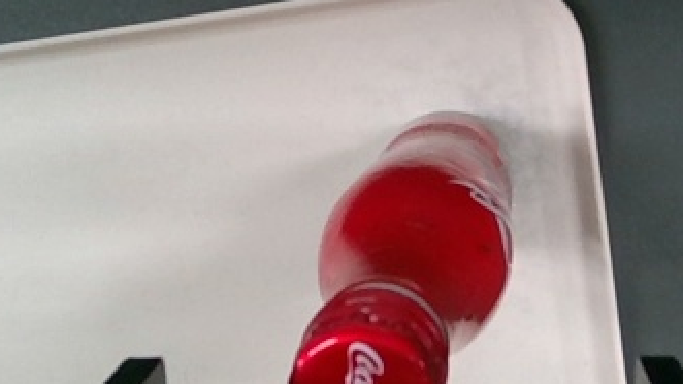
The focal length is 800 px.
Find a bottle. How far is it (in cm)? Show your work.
Position in the image: (417, 234)
Endpoints: (322, 242), (477, 328)
Size in pixels = √((477 - 322)² + (328 - 242)²) = 177 px
True size ≈ 4.4 cm
Distance from the camera = focal length · true size / size in pixels = 800 · 4.4 / 177 = 19.9 cm
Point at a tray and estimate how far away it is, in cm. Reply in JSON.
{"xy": [5, 221], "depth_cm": 33.2}
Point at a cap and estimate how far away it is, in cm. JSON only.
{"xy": [366, 382], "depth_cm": 14.0}
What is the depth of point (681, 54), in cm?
31.0
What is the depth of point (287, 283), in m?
0.328
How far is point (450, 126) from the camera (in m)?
0.296
